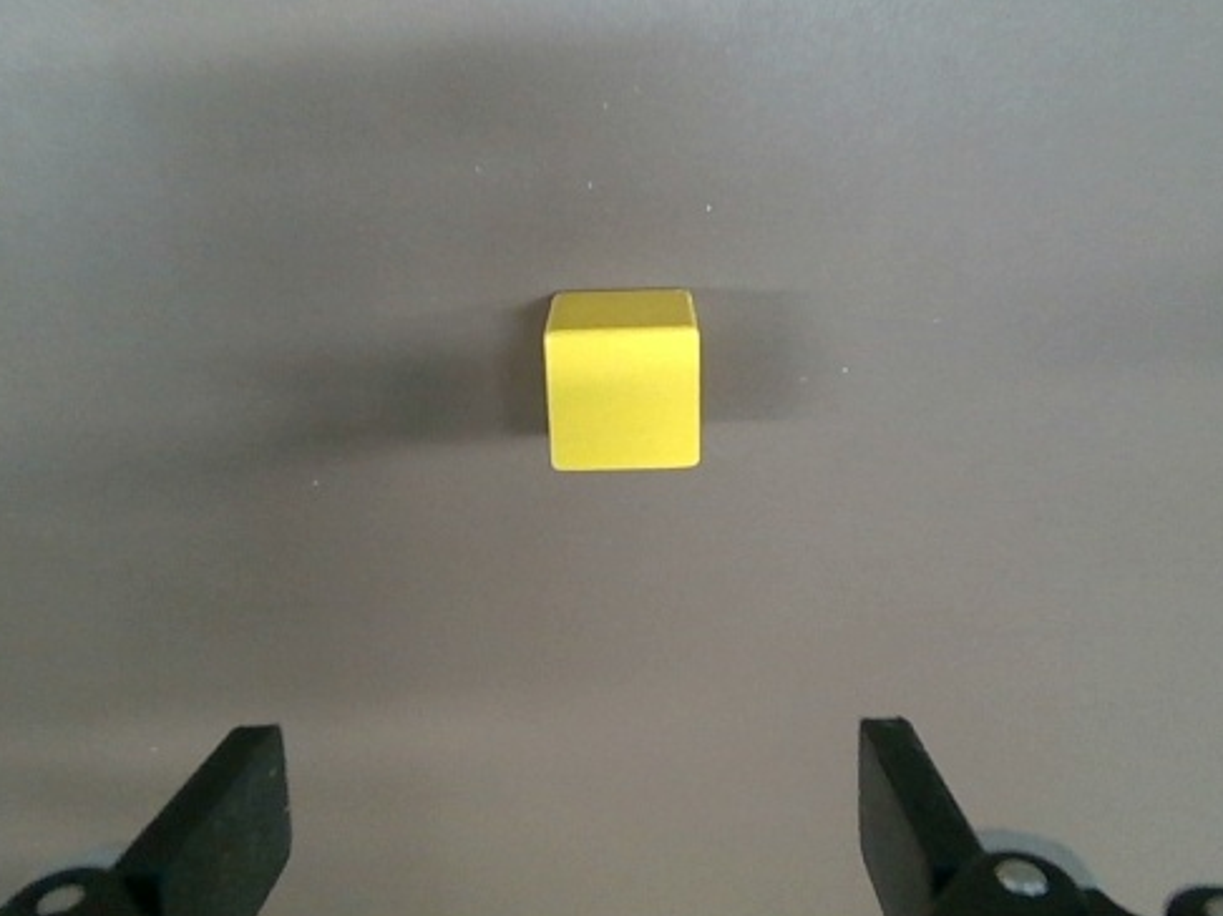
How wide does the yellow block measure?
0.049 m.
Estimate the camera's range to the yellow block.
0.316 m.
